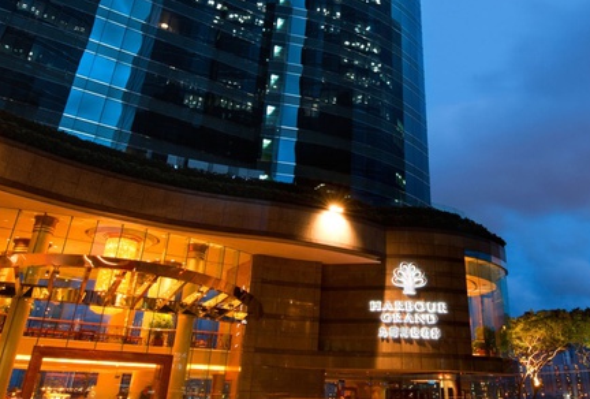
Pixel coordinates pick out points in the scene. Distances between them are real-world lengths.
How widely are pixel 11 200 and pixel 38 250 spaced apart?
10.2 feet

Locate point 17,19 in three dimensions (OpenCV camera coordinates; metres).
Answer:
(-22.25, -14.89, 43.36)

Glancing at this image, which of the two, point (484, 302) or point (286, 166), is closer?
point (484, 302)

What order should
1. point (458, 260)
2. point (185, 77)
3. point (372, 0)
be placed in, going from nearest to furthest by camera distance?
point (458, 260) < point (185, 77) < point (372, 0)

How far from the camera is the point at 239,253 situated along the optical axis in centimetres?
3666

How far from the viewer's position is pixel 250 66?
54.8 meters

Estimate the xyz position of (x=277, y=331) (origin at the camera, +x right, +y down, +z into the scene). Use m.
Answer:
(-0.82, 8.29, 36.01)

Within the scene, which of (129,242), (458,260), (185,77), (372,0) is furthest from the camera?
(372,0)

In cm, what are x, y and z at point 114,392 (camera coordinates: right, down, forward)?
(-1147, 1222, 3804)

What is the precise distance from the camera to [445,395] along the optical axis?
130 ft

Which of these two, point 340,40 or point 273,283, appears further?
point 340,40

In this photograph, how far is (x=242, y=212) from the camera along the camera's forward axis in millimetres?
33121

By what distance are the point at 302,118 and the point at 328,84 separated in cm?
520

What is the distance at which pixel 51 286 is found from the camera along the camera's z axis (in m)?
25.8

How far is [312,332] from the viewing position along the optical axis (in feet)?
120

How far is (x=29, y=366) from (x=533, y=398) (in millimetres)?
43770

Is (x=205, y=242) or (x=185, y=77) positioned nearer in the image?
(x=205, y=242)

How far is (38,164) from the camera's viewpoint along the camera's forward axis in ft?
93.5

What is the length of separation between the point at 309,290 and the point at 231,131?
20.8 metres

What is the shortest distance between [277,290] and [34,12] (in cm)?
3085

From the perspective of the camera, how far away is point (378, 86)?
191 ft

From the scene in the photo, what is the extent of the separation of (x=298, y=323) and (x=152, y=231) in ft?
37.6

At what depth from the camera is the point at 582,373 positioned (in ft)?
227
